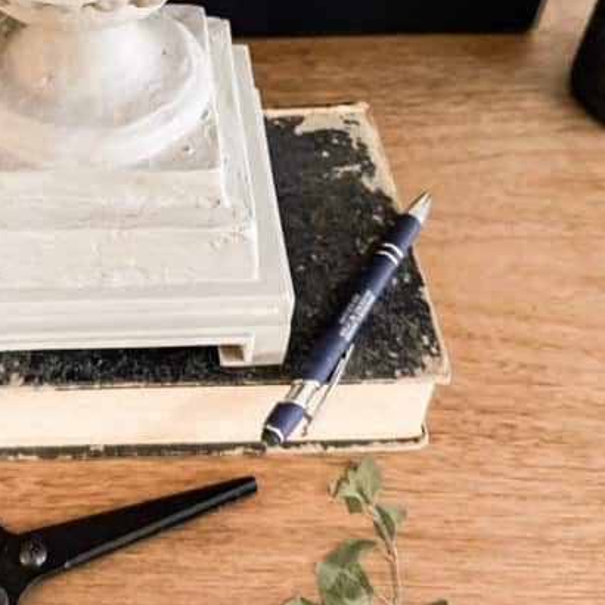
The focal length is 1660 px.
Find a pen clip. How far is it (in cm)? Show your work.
Position in the image: (323, 394)
Edge pixels: (295, 438), (353, 344)
Span in pixels = sqrt((353 - 295)^2 + (438 - 344)^2) = 110 px
Real span: about 4.2 cm
Distance from the camera = focal length * real span / span in pixels = 1660 * 4.2 / 110 = 63.4 cm
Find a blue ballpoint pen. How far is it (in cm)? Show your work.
Position in the image: (344, 331)
Edge pixels: (273, 443), (427, 192)
Span in pixels = sqrt((427 - 273)^2 + (443 - 192)^2) = 294 px
Real span: about 11.1 cm
Distance from the camera = focal length * real span / span in pixels = 1660 * 11.1 / 294 = 62.7 cm
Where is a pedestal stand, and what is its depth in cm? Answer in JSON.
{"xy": [89, 195], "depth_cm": 59.7}
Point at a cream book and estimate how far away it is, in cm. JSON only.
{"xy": [194, 379], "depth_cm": 62.3}
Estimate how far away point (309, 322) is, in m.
0.643
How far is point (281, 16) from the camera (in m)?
0.838
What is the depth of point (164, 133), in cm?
60.3
